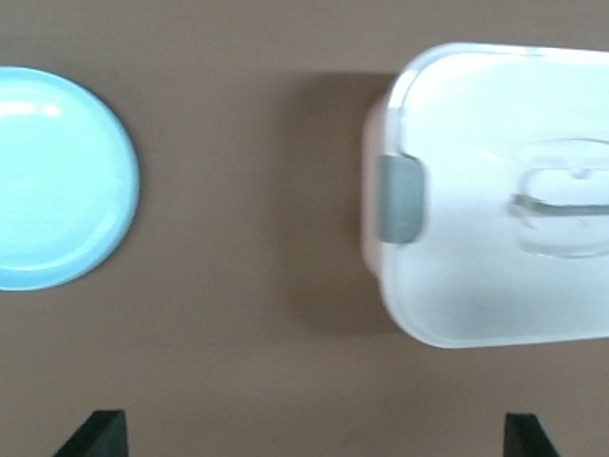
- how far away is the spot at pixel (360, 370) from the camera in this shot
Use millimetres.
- Close to 651 mm.
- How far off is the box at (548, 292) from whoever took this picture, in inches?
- 20.2 in.
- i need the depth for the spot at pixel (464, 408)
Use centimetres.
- Close to 68.2 cm.
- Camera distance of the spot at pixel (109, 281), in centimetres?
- Looks like 59.0 cm.
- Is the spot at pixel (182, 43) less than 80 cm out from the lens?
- Yes.
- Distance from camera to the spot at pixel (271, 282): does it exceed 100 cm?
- No.
